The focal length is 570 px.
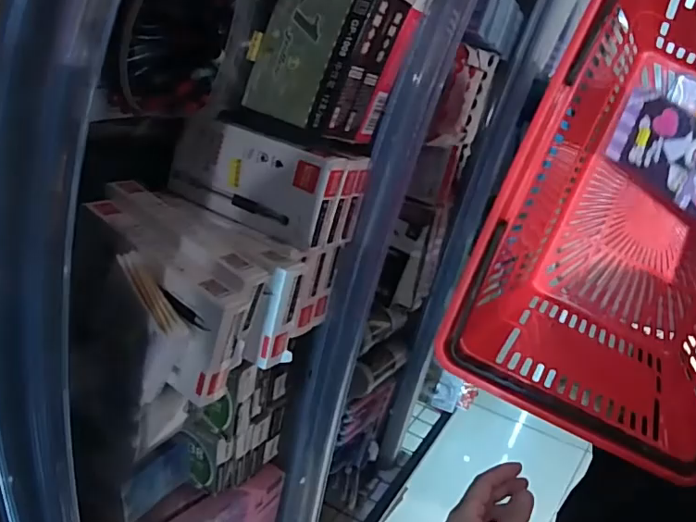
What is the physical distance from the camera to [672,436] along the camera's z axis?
0.516 m

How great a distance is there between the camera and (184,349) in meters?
0.359

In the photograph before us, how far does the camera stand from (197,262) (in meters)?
0.368

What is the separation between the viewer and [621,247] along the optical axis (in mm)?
691

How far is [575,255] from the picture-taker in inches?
28.45

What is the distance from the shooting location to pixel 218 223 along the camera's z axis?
1.389 ft

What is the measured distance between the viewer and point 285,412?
0.537 m

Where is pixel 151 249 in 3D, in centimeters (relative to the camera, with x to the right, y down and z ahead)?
(-13.4, -1.0, 36.7)

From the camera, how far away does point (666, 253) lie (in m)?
0.655

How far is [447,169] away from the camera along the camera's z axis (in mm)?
720
